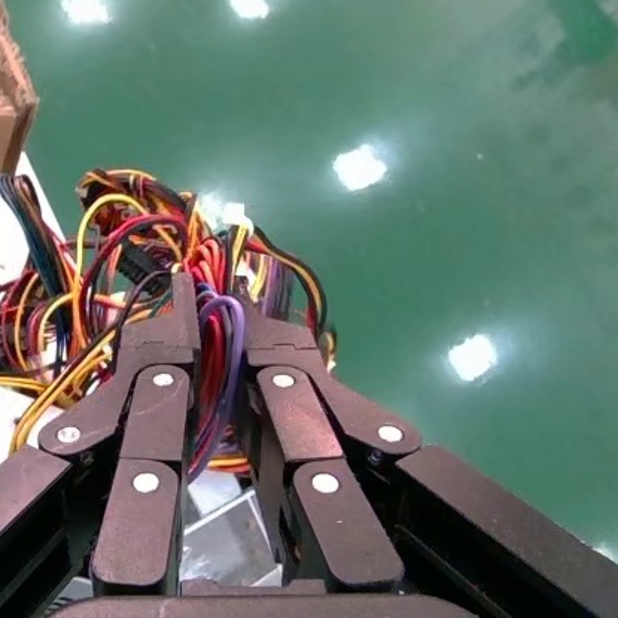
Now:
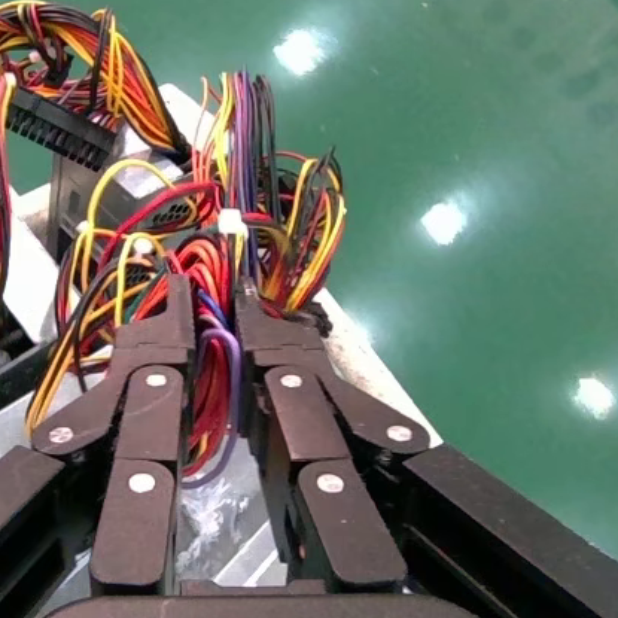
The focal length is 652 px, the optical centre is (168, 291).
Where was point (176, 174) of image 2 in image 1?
hidden
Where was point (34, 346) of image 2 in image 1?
hidden
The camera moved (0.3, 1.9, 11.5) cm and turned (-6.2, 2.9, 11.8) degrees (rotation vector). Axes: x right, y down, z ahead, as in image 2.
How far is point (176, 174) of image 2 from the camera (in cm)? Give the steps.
Match in image 1: hidden, so can't triangulate
Depth ≈ 31.1 cm
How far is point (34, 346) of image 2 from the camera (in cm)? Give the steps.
Match in image 1: hidden, so can't triangulate
Depth ≈ 26.2 cm
